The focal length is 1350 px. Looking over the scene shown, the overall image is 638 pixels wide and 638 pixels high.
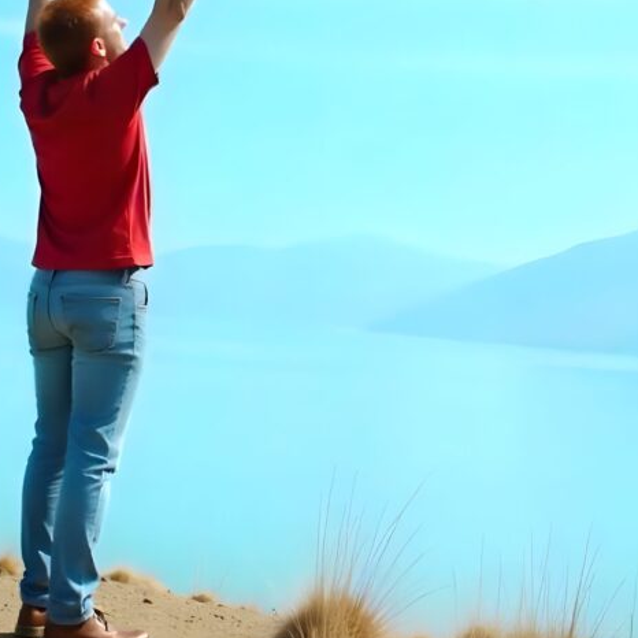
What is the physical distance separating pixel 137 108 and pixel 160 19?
11.9 inches

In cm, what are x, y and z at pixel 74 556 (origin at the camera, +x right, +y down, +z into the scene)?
(-82, 79, 452)

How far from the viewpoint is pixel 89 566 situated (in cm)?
456

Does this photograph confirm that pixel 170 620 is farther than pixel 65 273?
Yes

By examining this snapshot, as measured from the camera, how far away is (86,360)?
4.46 m

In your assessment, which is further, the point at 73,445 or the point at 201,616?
the point at 201,616

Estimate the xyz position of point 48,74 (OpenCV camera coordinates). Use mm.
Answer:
(-935, -845, 4610)

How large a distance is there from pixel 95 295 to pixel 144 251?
23 centimetres

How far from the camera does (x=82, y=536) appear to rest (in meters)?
4.50

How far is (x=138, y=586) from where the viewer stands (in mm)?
6279

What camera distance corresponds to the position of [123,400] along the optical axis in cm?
452

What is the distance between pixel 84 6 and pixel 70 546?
5.91 feet

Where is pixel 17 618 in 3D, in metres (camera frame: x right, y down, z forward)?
(-1.19, 1.18, 5.32)

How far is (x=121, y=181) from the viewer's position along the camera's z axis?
14.7 ft

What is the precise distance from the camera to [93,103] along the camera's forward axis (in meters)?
4.34

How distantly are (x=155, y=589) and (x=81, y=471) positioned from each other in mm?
1981

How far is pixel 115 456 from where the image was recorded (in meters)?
4.59

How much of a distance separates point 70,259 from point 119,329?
11.6 inches

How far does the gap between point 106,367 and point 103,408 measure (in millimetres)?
142

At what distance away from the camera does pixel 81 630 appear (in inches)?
184

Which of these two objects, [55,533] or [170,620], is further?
[170,620]
